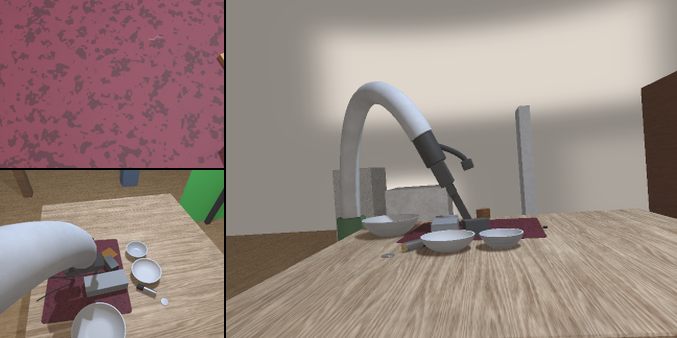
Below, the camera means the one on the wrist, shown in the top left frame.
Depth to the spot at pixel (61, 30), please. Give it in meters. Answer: 0.172 m
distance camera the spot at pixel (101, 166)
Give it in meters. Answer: 0.137 m
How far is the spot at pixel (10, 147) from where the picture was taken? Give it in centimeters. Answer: 14.2 cm
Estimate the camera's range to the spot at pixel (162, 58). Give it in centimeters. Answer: 16.3 cm
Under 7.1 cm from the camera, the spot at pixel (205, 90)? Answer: no
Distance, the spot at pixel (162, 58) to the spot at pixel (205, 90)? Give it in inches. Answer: 1.3 in
